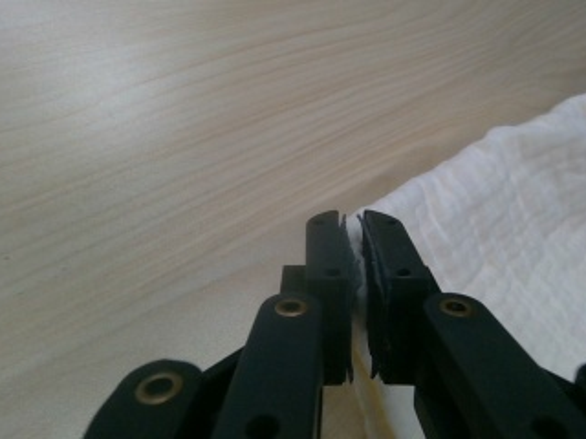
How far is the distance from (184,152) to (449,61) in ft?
0.646

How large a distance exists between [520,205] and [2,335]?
20.9 centimetres

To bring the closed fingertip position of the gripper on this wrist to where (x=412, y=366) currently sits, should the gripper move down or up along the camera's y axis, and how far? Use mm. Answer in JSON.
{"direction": "down", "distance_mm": 22}

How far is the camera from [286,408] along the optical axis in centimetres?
5.0

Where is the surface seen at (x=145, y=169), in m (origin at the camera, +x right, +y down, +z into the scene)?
(-0.060, -0.020, 0.164)

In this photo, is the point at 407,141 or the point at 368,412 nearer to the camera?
the point at 368,412

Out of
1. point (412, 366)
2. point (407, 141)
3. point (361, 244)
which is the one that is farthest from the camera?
point (407, 141)

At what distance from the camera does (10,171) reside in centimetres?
15.2

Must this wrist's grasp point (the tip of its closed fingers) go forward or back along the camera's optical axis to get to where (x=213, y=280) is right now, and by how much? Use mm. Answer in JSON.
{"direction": "forward", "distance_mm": 28}

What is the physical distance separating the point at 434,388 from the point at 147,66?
0.197 m

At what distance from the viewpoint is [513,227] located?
0.580 ft

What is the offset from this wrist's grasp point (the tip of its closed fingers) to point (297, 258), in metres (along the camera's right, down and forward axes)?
(-0.014, 0.007, 0.039)

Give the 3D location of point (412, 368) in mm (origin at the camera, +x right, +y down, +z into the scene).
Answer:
(24, 30, 78)

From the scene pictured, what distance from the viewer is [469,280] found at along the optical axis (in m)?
0.157

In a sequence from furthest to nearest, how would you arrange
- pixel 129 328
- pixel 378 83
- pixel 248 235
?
pixel 378 83
pixel 248 235
pixel 129 328

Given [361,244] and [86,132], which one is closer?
[361,244]

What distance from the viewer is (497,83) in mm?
261

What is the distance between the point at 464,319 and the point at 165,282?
3.99 inches

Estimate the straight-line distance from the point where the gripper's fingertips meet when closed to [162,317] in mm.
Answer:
65

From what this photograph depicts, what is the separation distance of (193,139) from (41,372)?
10.4cm

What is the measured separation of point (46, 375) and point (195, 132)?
0.359 feet

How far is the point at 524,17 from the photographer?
1.114 ft

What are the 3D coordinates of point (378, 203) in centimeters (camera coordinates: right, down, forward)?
(3.7, -0.7, 17.2)

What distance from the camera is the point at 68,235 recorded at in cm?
14.1

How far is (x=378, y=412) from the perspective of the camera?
112 mm

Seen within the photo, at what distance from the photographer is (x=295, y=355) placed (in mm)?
60

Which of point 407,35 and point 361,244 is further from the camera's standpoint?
point 407,35
